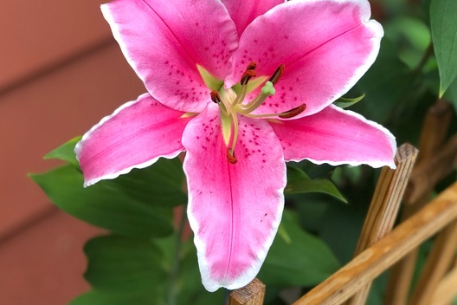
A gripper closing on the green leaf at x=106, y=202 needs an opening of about 3.7 centimetres.
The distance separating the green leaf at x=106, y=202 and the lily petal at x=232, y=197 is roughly 20.3 centimetres.
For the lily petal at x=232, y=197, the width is 4.8 centimetres.
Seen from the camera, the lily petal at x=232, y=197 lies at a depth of 54.6 centimetres.
